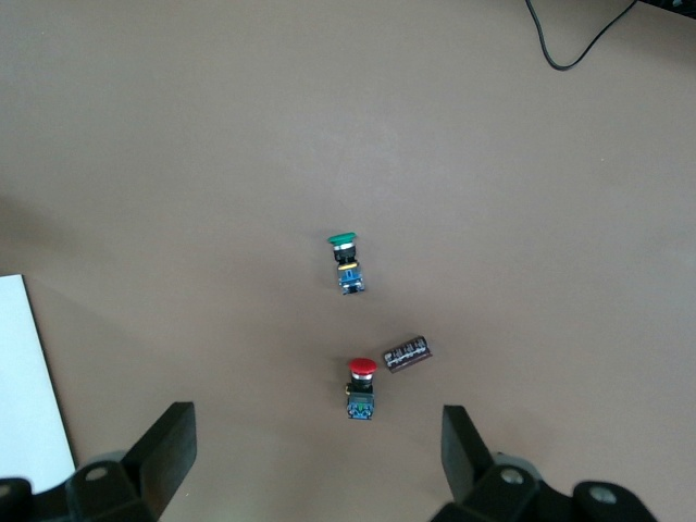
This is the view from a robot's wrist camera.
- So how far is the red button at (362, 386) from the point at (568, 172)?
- roughly 39.7 centimeters
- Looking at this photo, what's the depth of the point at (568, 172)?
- 55.6 centimeters from the camera.
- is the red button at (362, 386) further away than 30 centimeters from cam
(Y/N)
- Y.
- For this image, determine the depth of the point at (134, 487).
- Roughly 10.9 centimeters.
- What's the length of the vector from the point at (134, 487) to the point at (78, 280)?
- About 59.2 centimeters, straight-line.
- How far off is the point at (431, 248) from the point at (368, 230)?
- About 8.9 centimeters apart.
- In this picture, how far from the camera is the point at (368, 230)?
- Roughly 57.4 centimeters from the viewpoint.
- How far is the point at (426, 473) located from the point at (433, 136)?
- Close to 47.8 centimeters.
